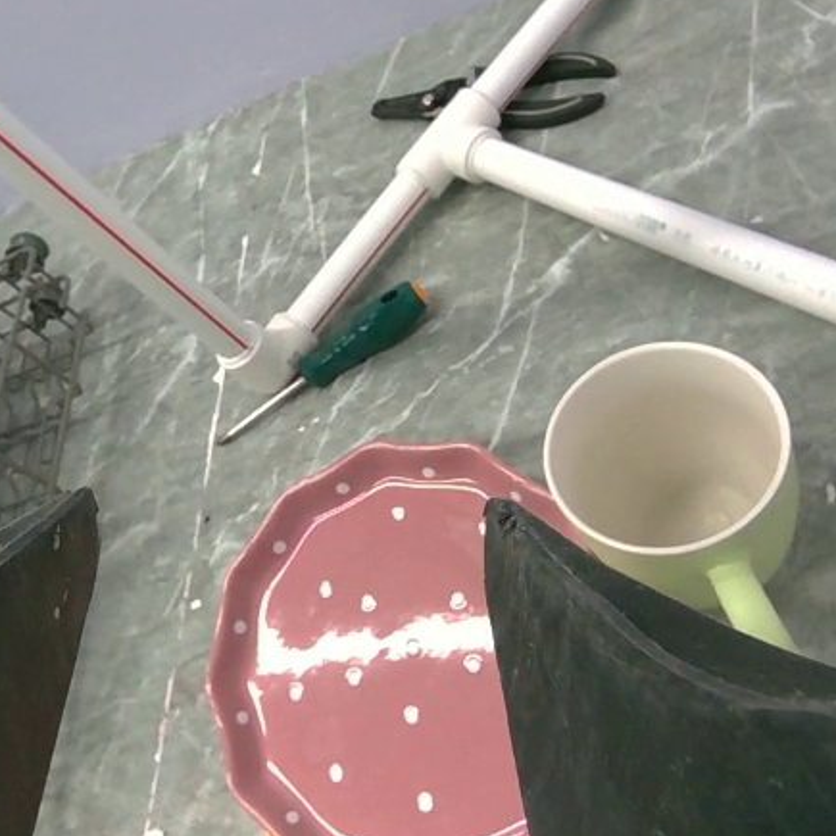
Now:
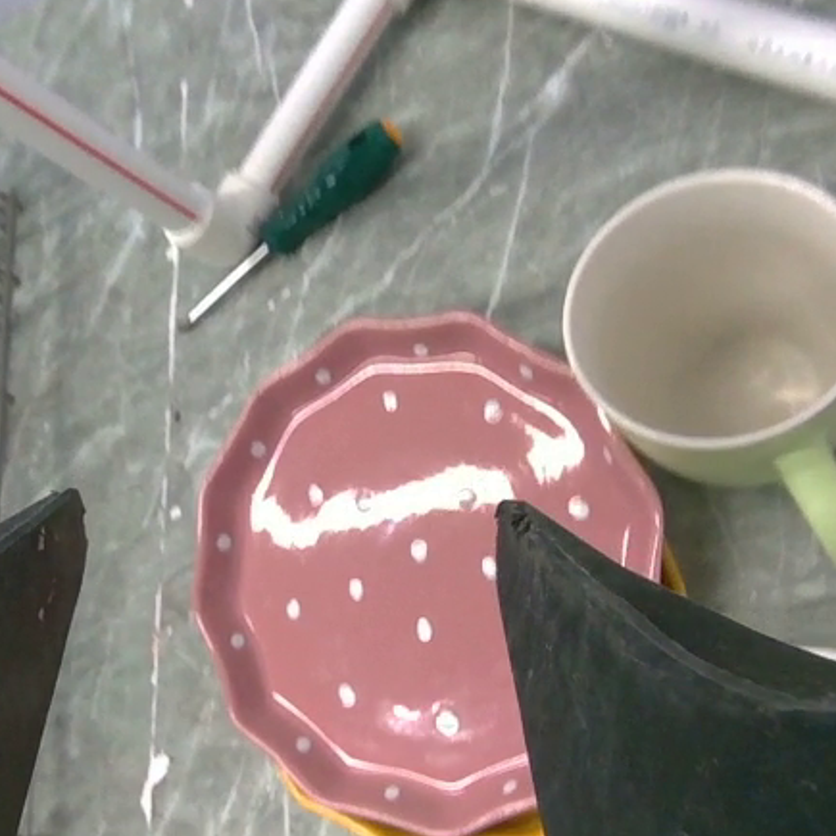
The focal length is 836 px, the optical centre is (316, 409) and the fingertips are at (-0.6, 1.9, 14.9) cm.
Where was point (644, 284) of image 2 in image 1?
[615, 429]
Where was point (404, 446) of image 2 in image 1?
[407, 553]
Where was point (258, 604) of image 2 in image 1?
[264, 685]
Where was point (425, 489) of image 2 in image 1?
[422, 591]
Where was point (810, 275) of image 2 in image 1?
[742, 429]
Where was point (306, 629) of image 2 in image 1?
[305, 710]
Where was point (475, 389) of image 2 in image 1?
[472, 507]
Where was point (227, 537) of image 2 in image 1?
[243, 622]
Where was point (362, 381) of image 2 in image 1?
[375, 492]
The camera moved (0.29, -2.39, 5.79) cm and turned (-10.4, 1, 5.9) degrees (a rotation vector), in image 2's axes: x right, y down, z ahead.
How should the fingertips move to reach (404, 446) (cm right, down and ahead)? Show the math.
Match in image 1: (407, 553)
Lens distortion: small
Corrected for the turn = (407, 553) rotated by (10.4, -1, -5.9) degrees = (397, 391)
Parallax in y = 391 - 446 = -55 px
Pixels from centre = 391 - 409 = -18 px
Depth = (focal length * move down - pixels from centre * move ahead) / parallax = (836 * (-2.39) - (-18) * 5.79) / (-55) = (-1998.04 - (-104.22)) / (-55) = -1893.82 / (-55) = 34.4 cm
Right of the camera = (x - centre x) * depth / focal length = (404 - 316) * 34.4 / 836 = 3.6 cm
Down from the camera = (y - centre y) * depth / focal length = (446 - 409) * 34.4 / 836 = 1.5 cm
From the fingertips = (right, down, depth) - fingertips = (3.6, 1.5, 34.4) - (-0.6, 1.9, 14.9) = (4.2, -0.4, 19.5) cm
If I closed now, would that point be between the fingertips? no
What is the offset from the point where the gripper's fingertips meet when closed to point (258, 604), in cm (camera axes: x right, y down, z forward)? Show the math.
Match in image 1: (264, 685)
Lens distortion: small
Corrected for the turn = (264, 685) rotated by (10.4, -1, -5.9) degrees = (272, 529)
Parallax in y = 529 - 604 = -75 px
Pixels from centre = 529 - 409 = 120 px
Depth = (focal length * move down - pixels from centre * move ahead) / parallax = (836 * (-2.39) - 120 * 5.79) / (-75) = (-1998.04 - 694.8) / (-75) = -2692.84 / (-75) = 35.9 cm
Right of the camera = (x - centre x) * depth / focal length = (258 - 316) * 35.9 / 836 = -2.5 cm
Down from the camera = (y - centre y) * depth / focal length = (604 - 409) * 35.9 / 836 = 8.4 cm
From the fingertips = (right, down, depth) - fingertips = (-2.5, 8.4, 35.9) - (-0.6, 1.9, 14.9) = (-1.9, 6.5, 21.0) cm
If I closed now, would that point be between the fingertips? no
